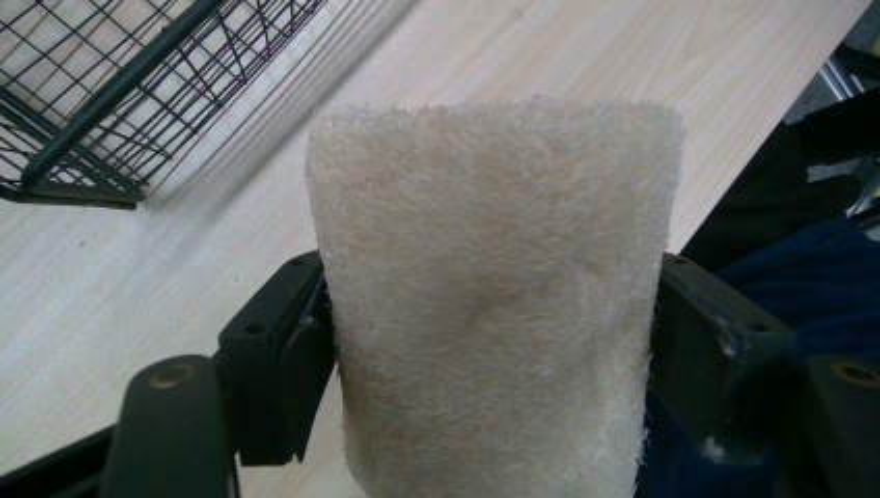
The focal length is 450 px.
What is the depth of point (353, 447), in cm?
8.5
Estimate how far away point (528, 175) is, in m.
0.062
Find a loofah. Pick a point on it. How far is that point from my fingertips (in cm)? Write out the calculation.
Where the fingertips would meet: pixel (478, 279), depth ≈ 11.4 cm
Loofah: pixel (490, 206), depth ≈ 6.3 cm
Ahead = object depth - fingertip depth = 6.3 - 11.4 = -5.1 cm
Right of the fingertips ≈ -0.3 cm
Down from the fingertips ≈ -1.3 cm
Total distance = sqrt(ahead^2 + right^2 + down^2) = sqrt((-5.1)^2 + (-0.3)^2 + (-1.3)^2) = 5.3 cm
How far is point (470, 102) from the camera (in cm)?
20.8
